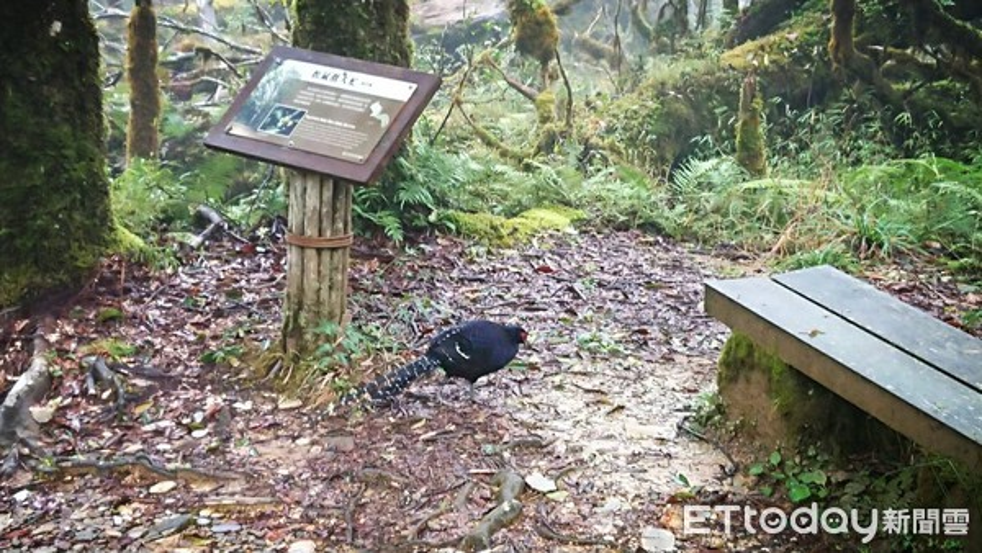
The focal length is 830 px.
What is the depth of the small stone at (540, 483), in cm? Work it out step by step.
Opposite edges: (525, 476), (555, 490)
True size ≈ 13.5 cm
Size in the image = √((555 − 525)² + (490 − 476)²) = 33 px
Distance from the camera = focal length × true size / size in the image = 830 × 13.5 / 33 = 339.5 cm
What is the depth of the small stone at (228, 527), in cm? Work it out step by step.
Opposite edges: (210, 529), (242, 526)
True size ≈ 12.2 cm
Size in the image = √((242 − 210)² + (529 − 526)²) = 32 px
Distance from the camera = focal length × true size / size in the image = 830 × 12.2 / 32 = 316.4 cm
